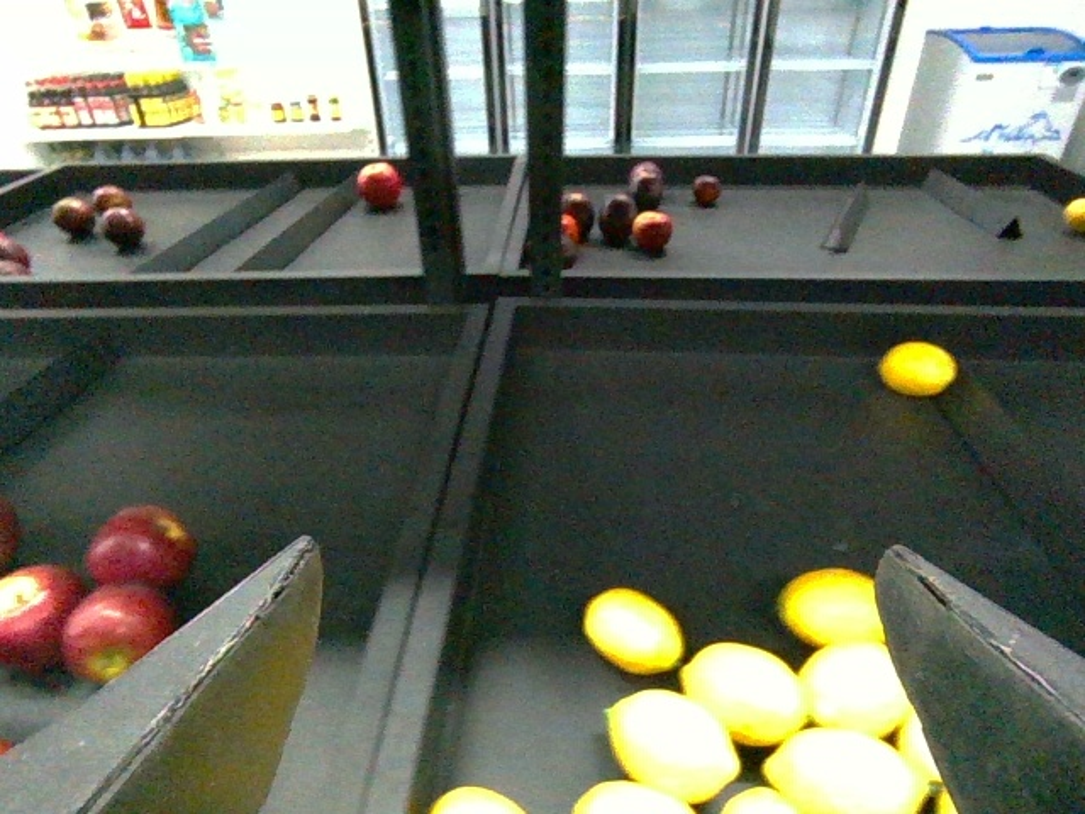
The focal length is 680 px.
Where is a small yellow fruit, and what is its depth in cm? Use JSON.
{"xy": [631, 628], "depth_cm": 51.2}
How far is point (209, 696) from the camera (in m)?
0.071
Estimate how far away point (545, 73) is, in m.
0.775
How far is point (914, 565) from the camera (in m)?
0.092
